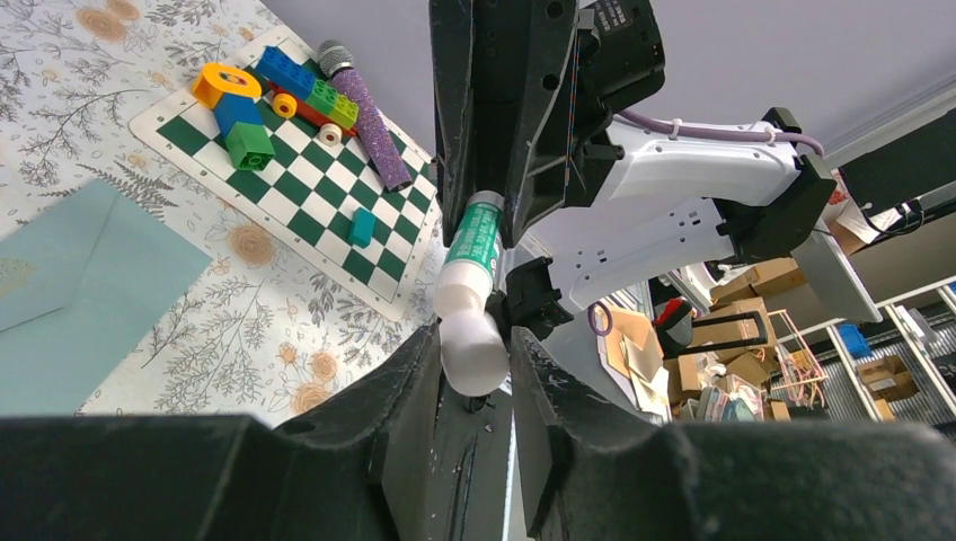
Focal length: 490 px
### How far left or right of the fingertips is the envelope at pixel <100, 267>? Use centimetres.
left by 30 cm

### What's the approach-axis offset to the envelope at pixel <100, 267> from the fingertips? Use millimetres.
165 mm

